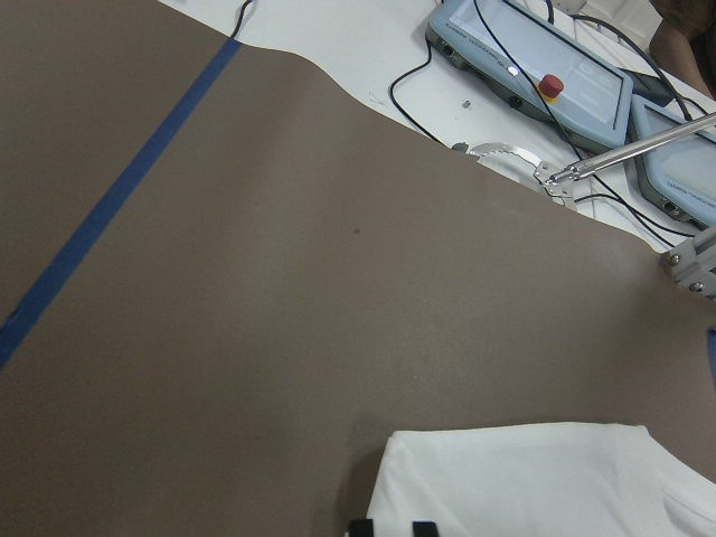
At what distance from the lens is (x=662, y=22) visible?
1.33 m

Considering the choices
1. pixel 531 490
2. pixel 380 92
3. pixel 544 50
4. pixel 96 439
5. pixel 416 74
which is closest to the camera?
pixel 96 439

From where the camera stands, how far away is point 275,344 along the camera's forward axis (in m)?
0.25

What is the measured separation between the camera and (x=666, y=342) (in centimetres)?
36.3

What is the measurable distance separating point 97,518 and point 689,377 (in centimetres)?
36.0

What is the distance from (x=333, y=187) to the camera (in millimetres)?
317

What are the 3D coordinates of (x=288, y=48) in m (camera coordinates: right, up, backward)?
(-0.076, 0.241, -0.562)

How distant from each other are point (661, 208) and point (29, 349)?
71.2 centimetres

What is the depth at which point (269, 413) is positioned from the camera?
0.23 m

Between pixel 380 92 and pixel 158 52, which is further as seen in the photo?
pixel 380 92

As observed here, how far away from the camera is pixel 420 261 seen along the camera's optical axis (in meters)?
0.31

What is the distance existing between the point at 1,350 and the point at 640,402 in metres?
0.34

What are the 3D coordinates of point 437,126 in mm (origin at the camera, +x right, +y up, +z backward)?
(90, 164, -590)

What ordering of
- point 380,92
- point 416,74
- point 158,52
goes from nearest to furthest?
point 158,52 → point 380,92 → point 416,74

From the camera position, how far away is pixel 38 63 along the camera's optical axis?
281 mm

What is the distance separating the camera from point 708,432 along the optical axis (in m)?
0.33

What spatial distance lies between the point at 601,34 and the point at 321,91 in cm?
78.9

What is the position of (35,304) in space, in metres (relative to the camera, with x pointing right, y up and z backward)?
(-0.133, -0.014, -0.213)

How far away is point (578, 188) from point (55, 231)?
567 millimetres

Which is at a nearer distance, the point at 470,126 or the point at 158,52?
the point at 158,52

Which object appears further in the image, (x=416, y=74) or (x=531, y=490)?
(x=416, y=74)

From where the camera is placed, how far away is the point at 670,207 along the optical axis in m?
0.67

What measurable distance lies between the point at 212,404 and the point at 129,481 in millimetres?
42
